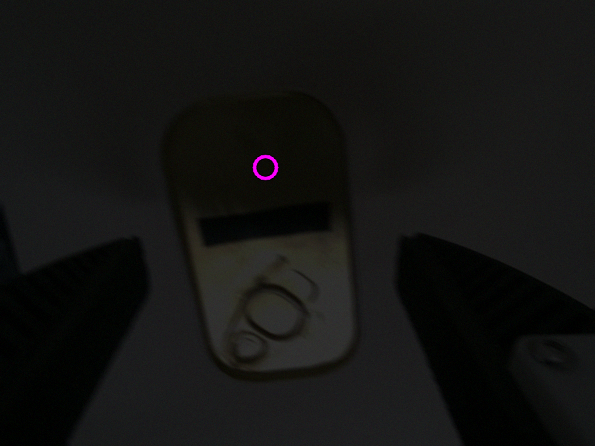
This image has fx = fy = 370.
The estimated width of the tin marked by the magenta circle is 5.8 centimeters.
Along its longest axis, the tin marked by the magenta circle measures 10.0 centimeters.
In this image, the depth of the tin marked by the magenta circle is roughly 11.4 centimeters.
